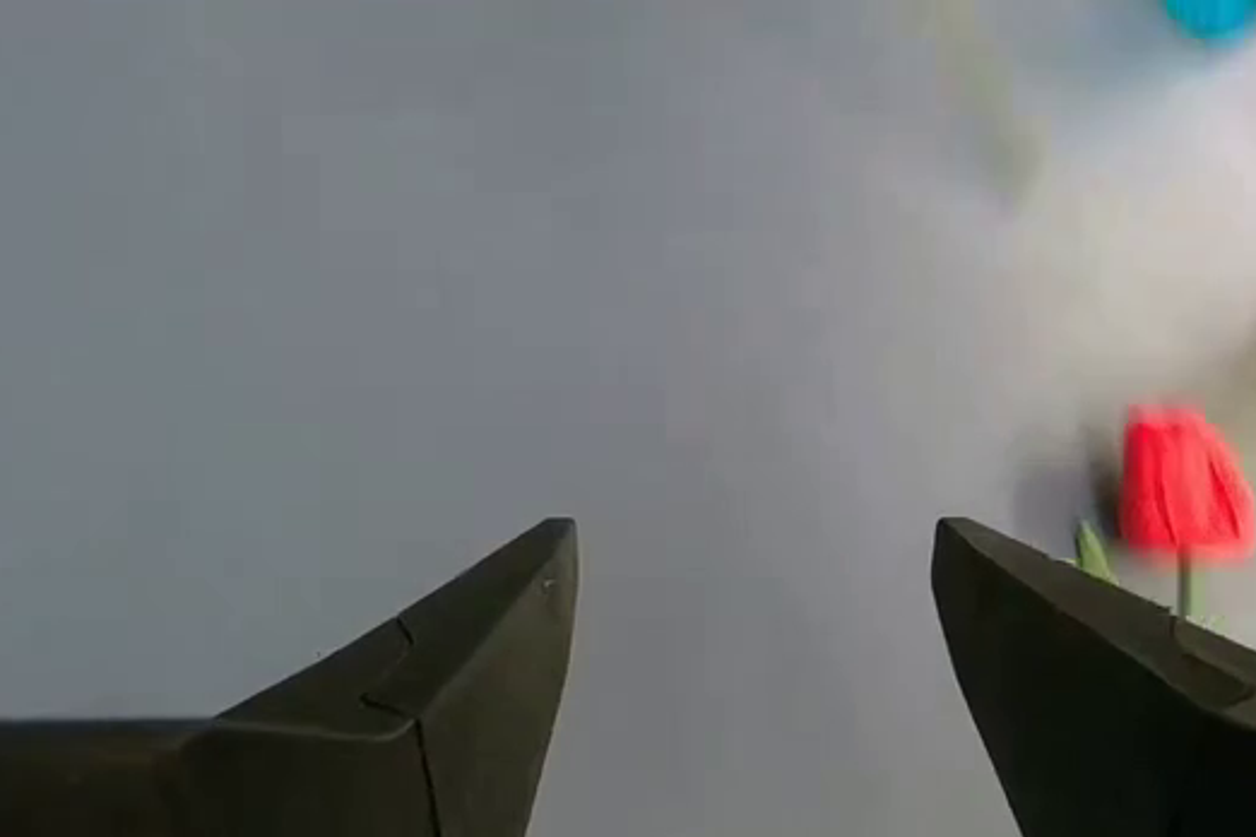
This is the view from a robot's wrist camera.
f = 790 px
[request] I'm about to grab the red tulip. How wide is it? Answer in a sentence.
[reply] The width across the red tulip works out to 3.5 cm.
